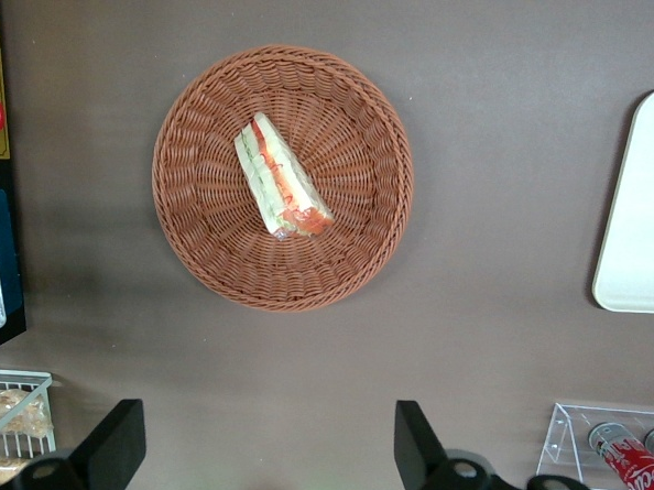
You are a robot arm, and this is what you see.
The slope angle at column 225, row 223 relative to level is 2 degrees.
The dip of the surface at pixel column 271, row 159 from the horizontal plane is 41 degrees.
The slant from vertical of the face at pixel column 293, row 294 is 32 degrees.
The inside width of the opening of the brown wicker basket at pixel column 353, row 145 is 27cm.
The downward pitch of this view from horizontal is 76 degrees.
